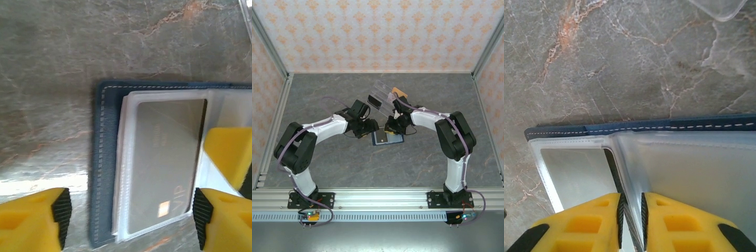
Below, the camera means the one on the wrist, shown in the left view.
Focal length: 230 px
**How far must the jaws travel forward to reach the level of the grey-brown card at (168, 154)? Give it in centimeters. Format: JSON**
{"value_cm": 4.7}

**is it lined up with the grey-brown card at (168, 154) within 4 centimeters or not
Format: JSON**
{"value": true}

